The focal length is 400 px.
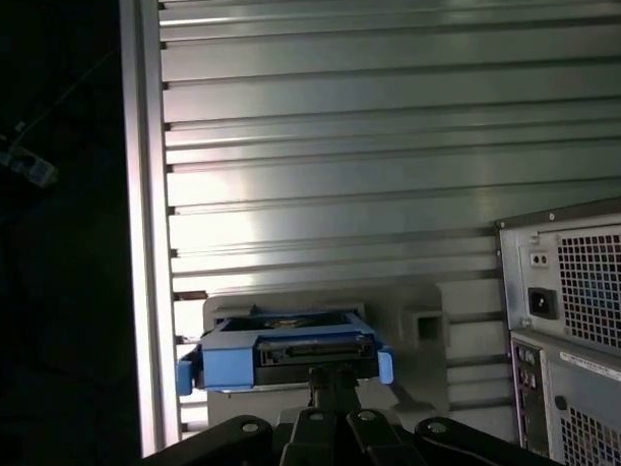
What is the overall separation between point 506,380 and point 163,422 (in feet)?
1.05

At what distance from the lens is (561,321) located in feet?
1.03

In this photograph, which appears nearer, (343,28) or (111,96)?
(343,28)

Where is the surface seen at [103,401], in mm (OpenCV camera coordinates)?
(-604, 490, 1149)

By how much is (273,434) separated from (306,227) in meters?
0.27

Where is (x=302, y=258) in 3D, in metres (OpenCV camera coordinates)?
(-0.008, 0.024, 0.374)

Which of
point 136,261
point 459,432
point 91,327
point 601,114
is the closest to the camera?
point 459,432

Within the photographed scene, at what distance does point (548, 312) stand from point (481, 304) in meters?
0.06

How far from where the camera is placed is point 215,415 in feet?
1.16

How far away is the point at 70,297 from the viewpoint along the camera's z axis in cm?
115.8

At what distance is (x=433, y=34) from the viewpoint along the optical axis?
0.39 metres

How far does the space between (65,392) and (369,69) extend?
1.25m

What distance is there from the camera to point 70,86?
1196mm

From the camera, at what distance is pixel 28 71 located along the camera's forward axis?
46.91 inches

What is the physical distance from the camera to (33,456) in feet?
3.72

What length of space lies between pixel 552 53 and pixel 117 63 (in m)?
1.21

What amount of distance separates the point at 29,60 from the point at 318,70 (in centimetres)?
123.3

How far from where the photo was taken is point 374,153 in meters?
0.38

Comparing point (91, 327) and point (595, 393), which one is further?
point (91, 327)

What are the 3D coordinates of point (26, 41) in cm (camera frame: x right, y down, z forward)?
(-86.0, -58.1, 119.8)

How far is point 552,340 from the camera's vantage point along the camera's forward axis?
1.033 feet

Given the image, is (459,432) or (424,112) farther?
(424,112)

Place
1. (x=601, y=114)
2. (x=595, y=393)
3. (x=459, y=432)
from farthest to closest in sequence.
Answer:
(x=601, y=114) → (x=595, y=393) → (x=459, y=432)
